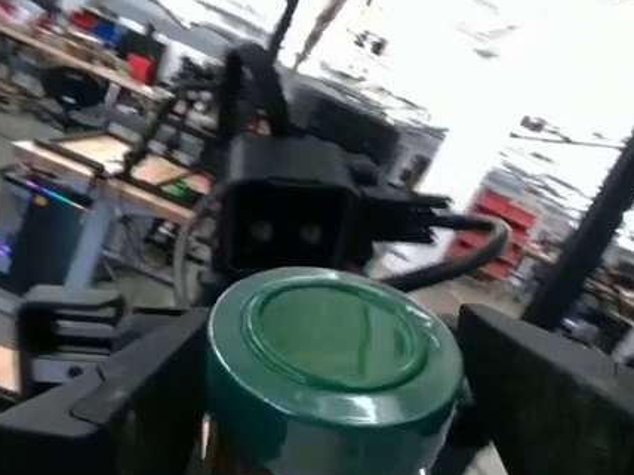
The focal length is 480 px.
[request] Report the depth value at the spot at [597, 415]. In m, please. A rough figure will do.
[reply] Its depth is about 0.07 m.
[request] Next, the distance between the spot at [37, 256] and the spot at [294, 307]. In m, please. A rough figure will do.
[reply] ~2.44 m
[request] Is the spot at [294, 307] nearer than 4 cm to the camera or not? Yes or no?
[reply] no
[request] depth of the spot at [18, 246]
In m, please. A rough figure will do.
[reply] The camera is 2.17 m from the spot at [18, 246].
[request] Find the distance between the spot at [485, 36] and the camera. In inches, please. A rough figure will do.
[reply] The depth is 175 in.
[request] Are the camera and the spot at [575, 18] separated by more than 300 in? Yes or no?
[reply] no
